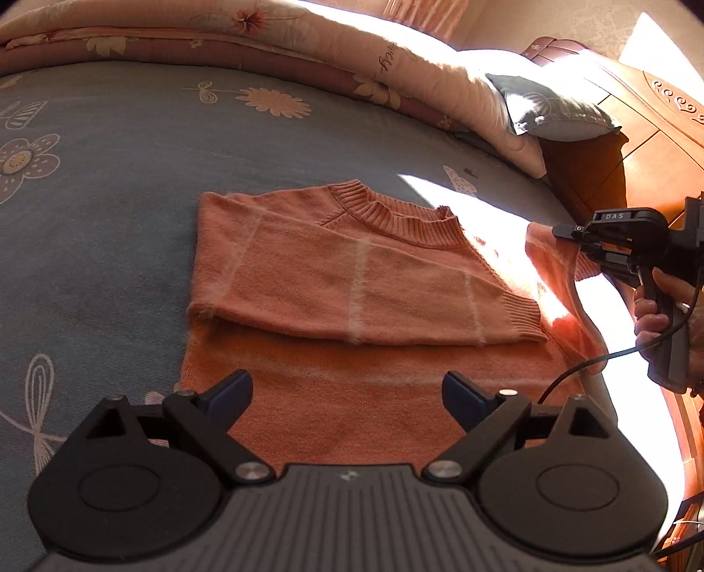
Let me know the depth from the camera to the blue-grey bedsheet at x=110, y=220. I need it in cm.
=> Approximately 25.8 cm.
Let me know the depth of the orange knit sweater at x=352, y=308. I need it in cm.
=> Approximately 29.4 cm.
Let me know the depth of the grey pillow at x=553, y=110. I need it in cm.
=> Approximately 67.5 cm.
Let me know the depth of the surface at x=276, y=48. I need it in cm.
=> Approximately 58.1 cm.
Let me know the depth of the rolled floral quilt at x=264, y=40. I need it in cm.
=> Approximately 55.5 cm.
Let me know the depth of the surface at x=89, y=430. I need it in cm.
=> Approximately 6.5 cm.
